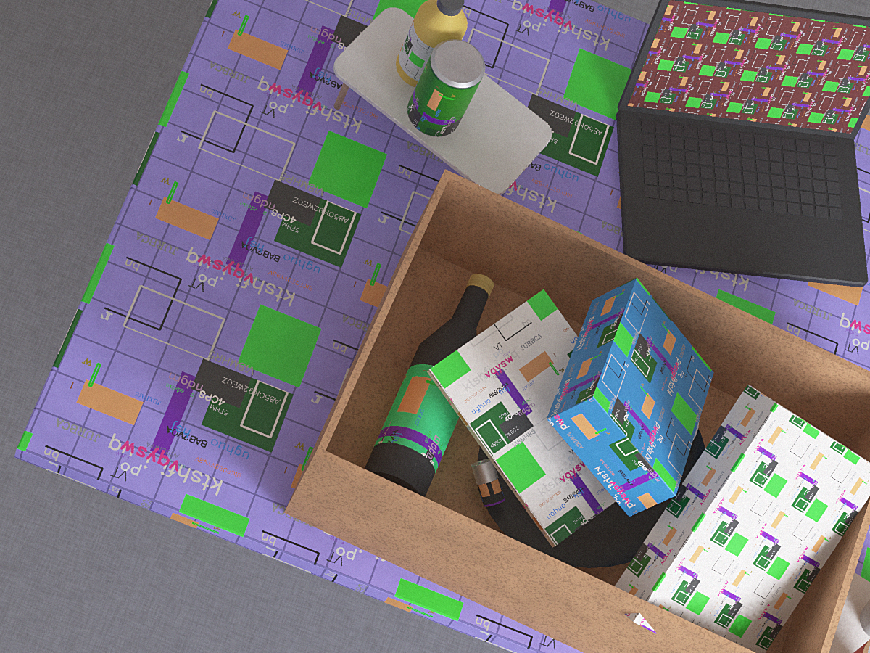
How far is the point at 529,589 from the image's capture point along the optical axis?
2801mm

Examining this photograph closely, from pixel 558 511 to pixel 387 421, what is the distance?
22.2cm

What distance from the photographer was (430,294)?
3.036 m

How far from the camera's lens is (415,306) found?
3024mm

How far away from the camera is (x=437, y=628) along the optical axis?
3814 millimetres

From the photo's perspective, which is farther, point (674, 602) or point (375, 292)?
point (375, 292)

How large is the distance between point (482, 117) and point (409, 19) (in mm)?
156

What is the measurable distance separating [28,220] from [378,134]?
99.8 centimetres

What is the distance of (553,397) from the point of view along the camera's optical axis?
112.89 inches

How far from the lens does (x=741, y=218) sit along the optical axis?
3186 mm

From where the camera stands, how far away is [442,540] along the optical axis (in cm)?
278.1

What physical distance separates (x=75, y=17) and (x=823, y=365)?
5.433ft

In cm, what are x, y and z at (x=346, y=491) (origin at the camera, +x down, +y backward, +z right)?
(18.0, -276.7, -9.6)

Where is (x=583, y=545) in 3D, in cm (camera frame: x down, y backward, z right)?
(24.9, -289.2, 16.9)

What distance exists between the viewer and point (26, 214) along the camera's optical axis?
3945mm

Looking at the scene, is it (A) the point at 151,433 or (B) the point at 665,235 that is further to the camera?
(B) the point at 665,235

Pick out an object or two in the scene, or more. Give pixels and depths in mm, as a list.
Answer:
- laptop [746, 141]: 3238 mm
- can [446, 88]: 2946 mm

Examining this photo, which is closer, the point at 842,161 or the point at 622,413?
the point at 622,413
